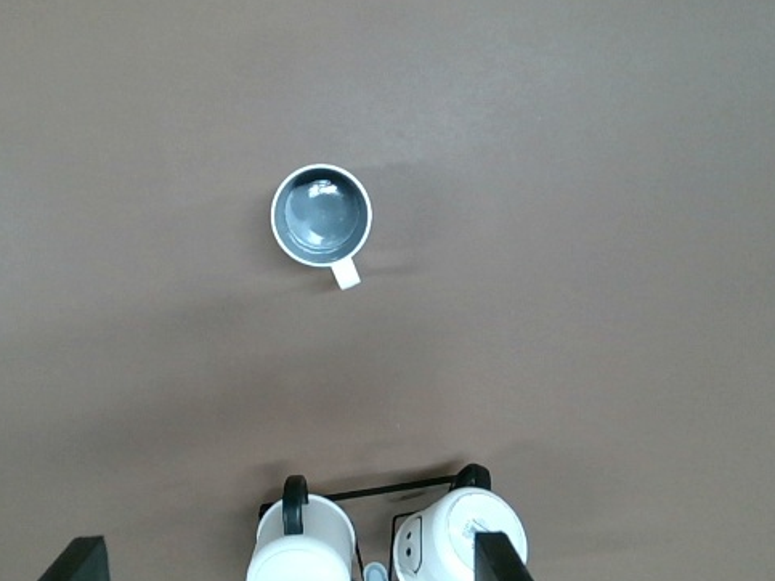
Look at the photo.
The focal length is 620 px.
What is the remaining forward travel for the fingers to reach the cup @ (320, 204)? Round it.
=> The approach depth from the fingertips to the cup @ (320, 204) is about 16 inches.
